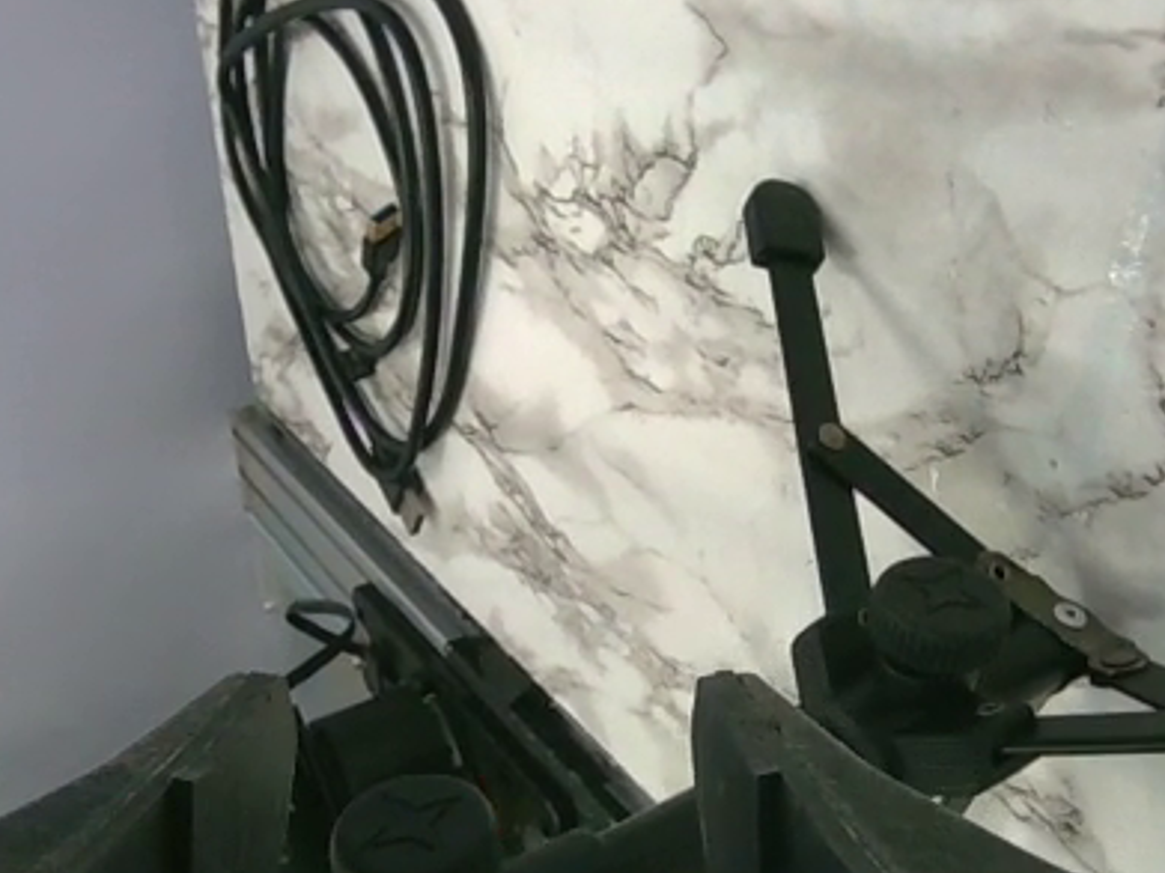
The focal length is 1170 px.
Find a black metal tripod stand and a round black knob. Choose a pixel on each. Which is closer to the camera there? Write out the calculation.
Black metal tripod stand: pixel (928, 662), depth ≈ 18.0 cm
Round black knob: pixel (418, 847), depth ≈ 14.9 cm
Compare the depths: 14.9 < 18.0
Answer: round black knob
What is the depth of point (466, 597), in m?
0.502
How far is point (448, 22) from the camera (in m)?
0.358
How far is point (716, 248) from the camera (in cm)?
29.1
